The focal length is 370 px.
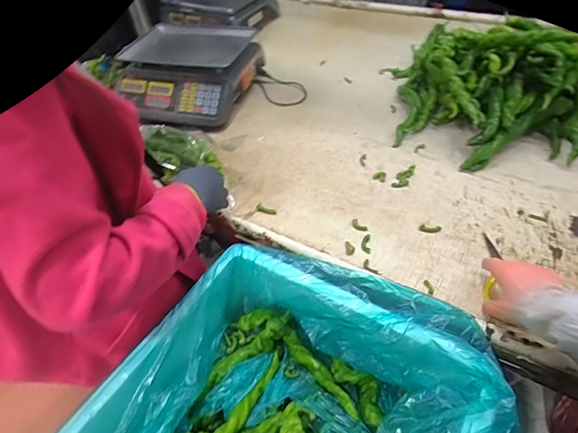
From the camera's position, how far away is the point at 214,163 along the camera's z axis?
0.855 meters

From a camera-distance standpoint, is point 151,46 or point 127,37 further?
point 127,37

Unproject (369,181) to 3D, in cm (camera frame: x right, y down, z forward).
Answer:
(17.7, -7.7, 81.6)

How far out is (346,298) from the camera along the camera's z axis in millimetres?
563

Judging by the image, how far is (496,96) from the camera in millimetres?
859

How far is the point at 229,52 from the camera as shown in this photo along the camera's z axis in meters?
1.041

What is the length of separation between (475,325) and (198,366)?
1.355 feet

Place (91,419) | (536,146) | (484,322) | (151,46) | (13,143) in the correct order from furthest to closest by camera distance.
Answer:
1. (151,46)
2. (536,146)
3. (484,322)
4. (91,419)
5. (13,143)

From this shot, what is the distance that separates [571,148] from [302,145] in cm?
58.8

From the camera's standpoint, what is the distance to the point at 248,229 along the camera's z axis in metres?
0.697

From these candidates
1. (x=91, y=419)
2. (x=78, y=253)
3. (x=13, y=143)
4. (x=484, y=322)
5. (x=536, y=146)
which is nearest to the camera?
(x=13, y=143)

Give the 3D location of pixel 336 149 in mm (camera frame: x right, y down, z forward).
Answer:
(116, -163, 900)

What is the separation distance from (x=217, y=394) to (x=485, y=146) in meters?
0.741

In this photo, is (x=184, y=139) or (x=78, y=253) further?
(x=184, y=139)

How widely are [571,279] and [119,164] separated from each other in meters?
0.706

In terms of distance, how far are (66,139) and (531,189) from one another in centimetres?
82.2

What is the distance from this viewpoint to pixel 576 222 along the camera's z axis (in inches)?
27.11

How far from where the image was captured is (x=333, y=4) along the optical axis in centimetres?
153.5

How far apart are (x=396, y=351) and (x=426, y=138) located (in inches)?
23.15

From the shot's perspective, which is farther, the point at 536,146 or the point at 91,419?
the point at 536,146

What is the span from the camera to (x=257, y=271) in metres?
0.633

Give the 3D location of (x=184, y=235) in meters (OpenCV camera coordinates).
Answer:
(-0.146, 0.026, 0.516)

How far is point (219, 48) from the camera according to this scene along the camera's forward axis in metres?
1.047
